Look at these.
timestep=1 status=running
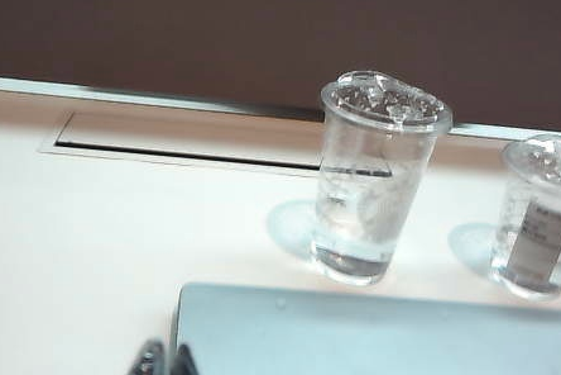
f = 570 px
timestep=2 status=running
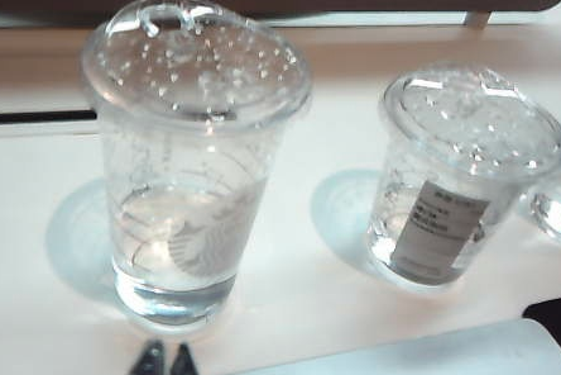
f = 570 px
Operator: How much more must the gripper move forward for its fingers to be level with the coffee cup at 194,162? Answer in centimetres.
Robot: Roughly 12.2 cm
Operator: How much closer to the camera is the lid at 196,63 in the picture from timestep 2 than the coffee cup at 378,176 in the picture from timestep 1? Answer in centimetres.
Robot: 18.2 cm
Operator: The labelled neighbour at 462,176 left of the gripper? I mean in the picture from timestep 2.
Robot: No
